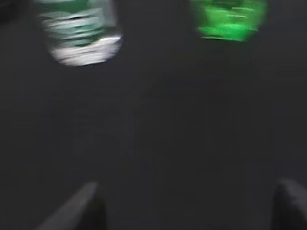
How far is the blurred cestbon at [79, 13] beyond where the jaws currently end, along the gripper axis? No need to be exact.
25 centimeters.
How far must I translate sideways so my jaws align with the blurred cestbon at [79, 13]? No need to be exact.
Left 9 centimeters.
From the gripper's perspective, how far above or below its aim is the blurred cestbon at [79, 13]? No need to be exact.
Up 2 centimeters.
